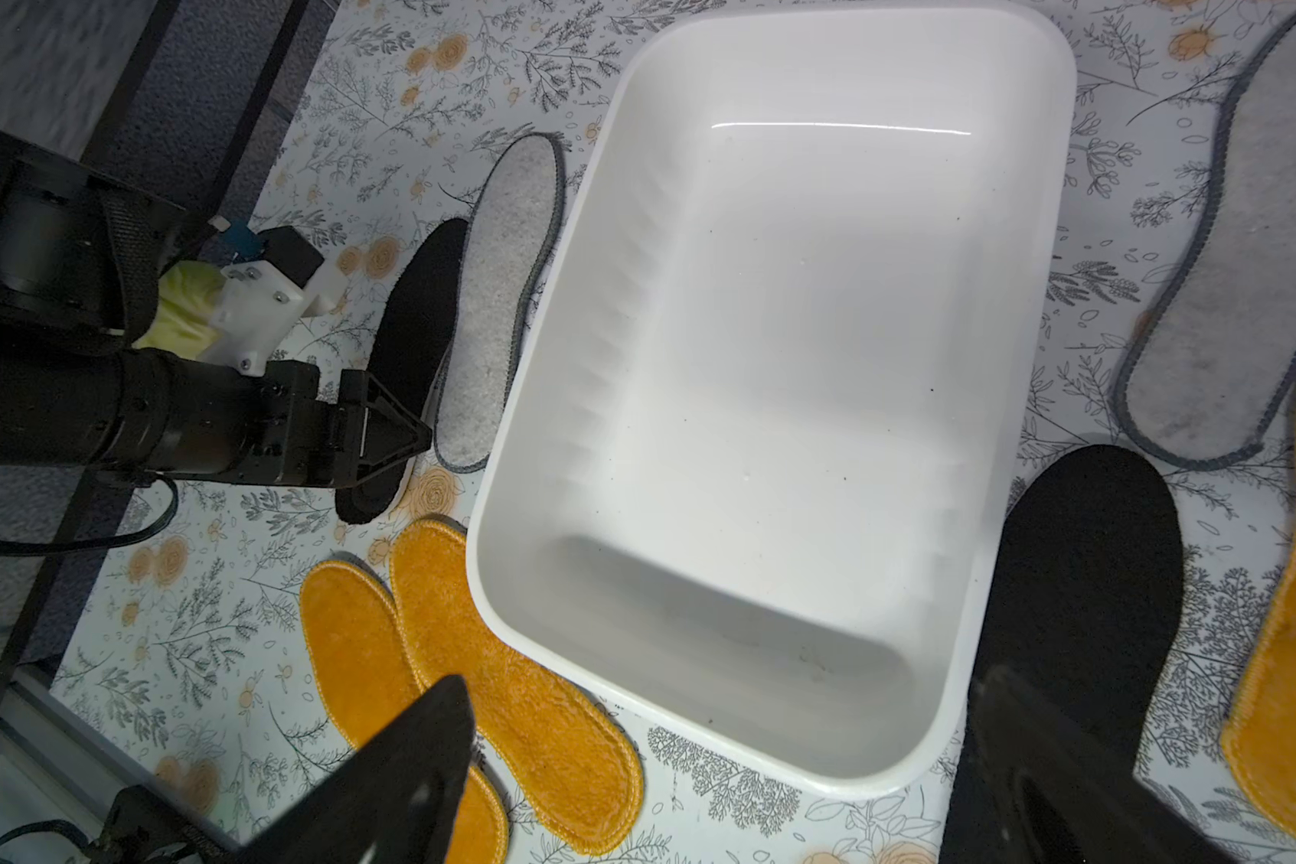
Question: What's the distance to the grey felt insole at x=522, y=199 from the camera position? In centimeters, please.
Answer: 42.1 centimeters

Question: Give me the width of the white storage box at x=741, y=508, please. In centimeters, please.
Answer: 24.9 centimeters

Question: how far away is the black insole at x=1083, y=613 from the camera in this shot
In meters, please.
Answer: 0.242 meters

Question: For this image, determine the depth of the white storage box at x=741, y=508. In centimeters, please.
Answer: 30.3 centimeters

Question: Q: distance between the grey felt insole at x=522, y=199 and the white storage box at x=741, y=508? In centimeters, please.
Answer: 30.0 centimeters

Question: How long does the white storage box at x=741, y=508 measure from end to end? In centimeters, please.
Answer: 35.2 centimeters

